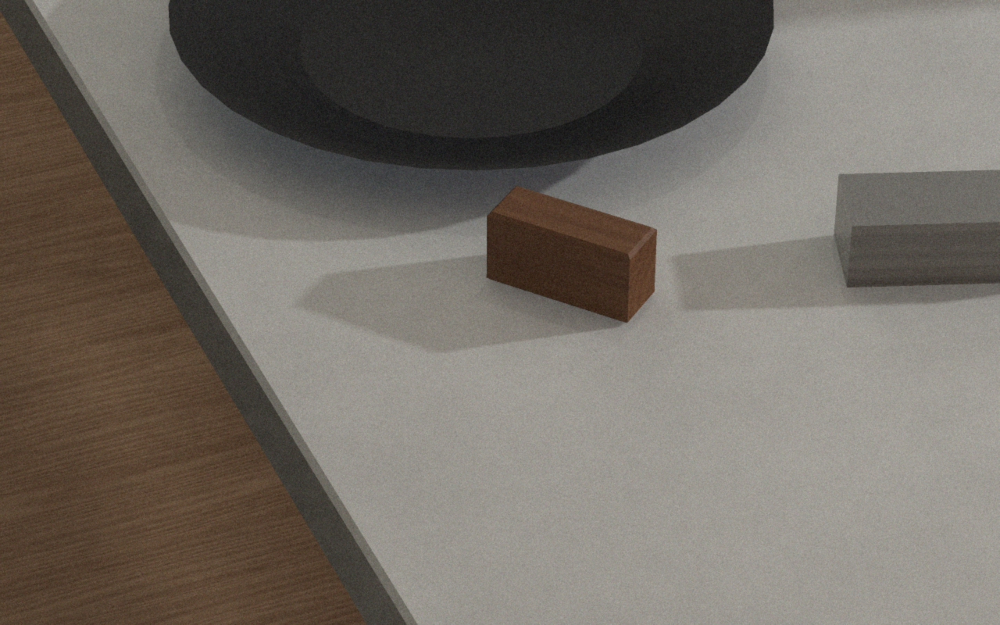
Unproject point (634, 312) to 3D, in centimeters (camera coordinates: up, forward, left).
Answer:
(0.0, 102.3, -4.2)

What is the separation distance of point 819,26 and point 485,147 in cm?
15.3

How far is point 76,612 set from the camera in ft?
6.835

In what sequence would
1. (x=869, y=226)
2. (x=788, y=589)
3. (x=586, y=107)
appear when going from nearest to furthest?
(x=788, y=589), (x=869, y=226), (x=586, y=107)

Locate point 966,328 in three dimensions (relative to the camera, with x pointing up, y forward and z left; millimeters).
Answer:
(-5, 1021, -147)

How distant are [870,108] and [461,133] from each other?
143 mm

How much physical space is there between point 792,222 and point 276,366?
0.183 m

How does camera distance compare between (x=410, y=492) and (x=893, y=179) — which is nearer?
(x=410, y=492)

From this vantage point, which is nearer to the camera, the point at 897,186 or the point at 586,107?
the point at 897,186

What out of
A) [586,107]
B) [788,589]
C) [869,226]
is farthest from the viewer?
[586,107]

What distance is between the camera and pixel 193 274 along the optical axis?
3.429 feet

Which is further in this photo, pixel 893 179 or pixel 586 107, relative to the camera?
pixel 586 107

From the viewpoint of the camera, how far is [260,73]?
44.08 inches

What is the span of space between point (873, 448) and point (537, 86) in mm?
220

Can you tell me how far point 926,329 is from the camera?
102.0 centimetres

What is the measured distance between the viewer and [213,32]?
3.715ft

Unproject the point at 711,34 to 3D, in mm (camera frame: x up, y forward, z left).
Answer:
(97, 1138, -74)

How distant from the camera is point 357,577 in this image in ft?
3.104

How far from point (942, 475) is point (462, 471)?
0.466ft

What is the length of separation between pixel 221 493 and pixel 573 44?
3.528 feet

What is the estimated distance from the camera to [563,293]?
1027 mm

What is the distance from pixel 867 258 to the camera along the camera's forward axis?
1032mm

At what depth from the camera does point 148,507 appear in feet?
7.118
